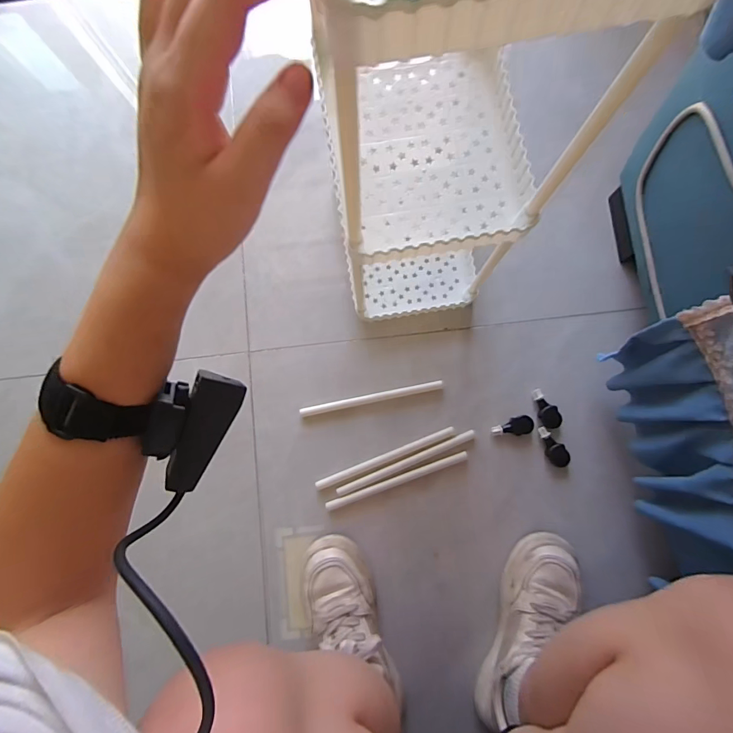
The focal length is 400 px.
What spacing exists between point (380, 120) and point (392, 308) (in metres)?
0.274

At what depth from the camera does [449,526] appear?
0.610 m

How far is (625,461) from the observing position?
0.597m

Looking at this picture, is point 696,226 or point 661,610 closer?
point 661,610

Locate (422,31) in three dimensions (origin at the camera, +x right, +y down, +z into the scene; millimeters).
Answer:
(25, -147, 176)

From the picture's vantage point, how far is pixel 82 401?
203mm

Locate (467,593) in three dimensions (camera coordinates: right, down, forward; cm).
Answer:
(15.0, 33.7, 59.4)

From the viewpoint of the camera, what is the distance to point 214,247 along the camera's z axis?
20.1cm

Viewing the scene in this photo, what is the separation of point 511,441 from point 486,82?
18.58 inches

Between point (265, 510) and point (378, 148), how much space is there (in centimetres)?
52.6

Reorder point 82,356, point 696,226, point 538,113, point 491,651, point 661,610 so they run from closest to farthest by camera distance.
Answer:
point 82,356 < point 661,610 < point 696,226 < point 491,651 < point 538,113

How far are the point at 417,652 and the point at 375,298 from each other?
53.4cm

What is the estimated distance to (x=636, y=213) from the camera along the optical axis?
57.3 centimetres

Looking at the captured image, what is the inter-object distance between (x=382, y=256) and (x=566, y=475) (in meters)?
0.446

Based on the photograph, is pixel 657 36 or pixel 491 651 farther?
pixel 491 651

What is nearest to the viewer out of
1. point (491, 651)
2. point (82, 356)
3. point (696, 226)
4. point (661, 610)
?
point (82, 356)

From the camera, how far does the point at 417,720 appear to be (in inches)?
21.91

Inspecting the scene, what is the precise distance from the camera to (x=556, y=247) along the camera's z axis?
2.150 ft

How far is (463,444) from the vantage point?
61.9 cm

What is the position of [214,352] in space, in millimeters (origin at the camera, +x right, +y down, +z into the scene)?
(-255, -24, 675)

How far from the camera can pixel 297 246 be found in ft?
2.223

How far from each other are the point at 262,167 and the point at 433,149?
0.332 metres

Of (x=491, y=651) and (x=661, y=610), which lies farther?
(x=491, y=651)
